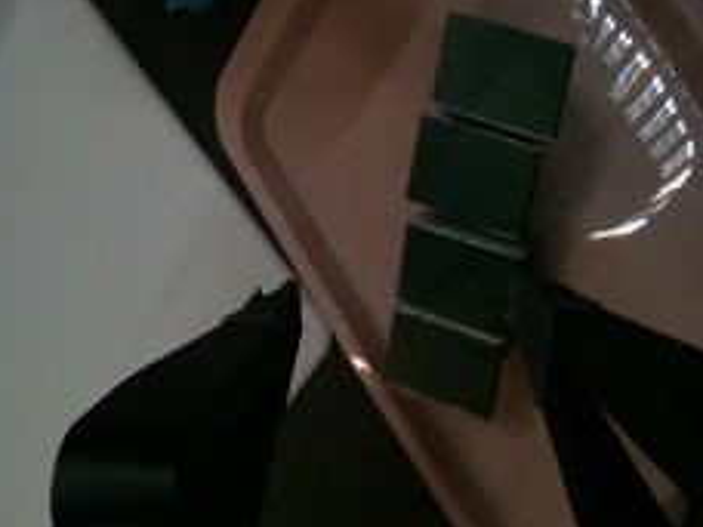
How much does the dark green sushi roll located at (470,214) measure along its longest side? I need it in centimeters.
around 3.7 centimetres

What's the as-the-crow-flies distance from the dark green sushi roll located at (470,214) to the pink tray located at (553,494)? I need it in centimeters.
10.1 centimetres

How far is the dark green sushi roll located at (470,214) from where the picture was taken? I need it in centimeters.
15.4 centimetres, roughly.

